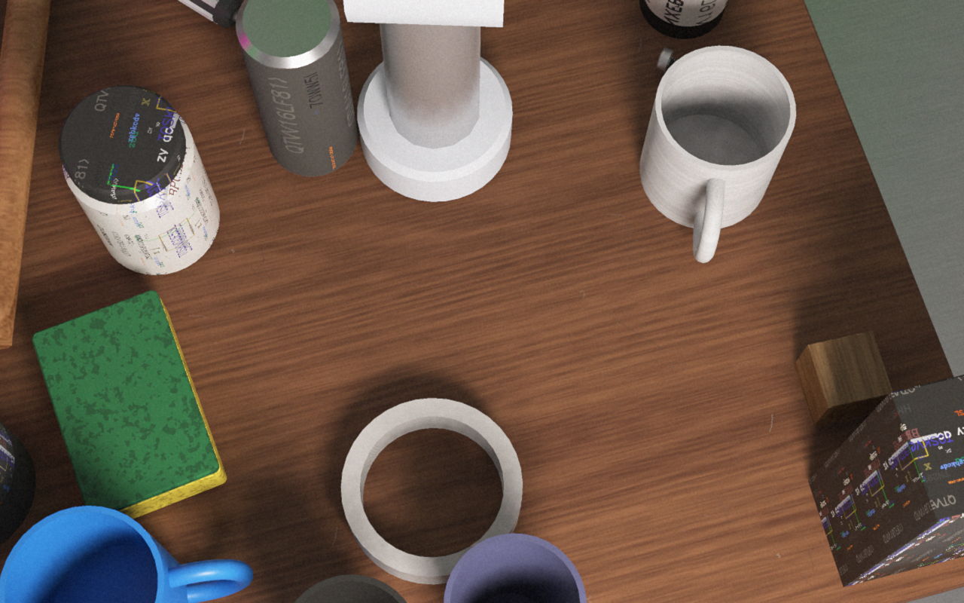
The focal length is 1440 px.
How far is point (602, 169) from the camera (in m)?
0.853
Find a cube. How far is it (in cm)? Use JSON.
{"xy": [842, 378], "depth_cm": 77.0}
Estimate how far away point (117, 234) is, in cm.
76.9
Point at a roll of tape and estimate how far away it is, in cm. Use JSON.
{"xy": [399, 426], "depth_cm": 77.7}
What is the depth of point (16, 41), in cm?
85.1
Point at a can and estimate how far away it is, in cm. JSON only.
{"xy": [300, 81], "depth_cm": 74.1}
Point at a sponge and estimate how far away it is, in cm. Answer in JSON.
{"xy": [128, 407], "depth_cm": 76.7}
